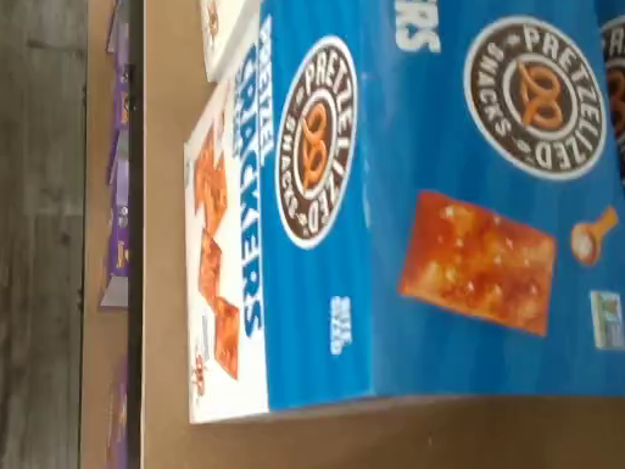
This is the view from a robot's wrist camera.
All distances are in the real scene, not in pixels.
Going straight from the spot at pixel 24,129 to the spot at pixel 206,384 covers 883 millimeters.
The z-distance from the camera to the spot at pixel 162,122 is 376 millimeters.
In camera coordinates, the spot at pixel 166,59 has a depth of 387 millimeters.
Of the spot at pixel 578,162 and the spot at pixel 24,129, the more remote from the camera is the spot at pixel 24,129.
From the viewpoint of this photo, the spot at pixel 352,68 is 178 millimeters away.
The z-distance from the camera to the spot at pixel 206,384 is 304 millimeters.
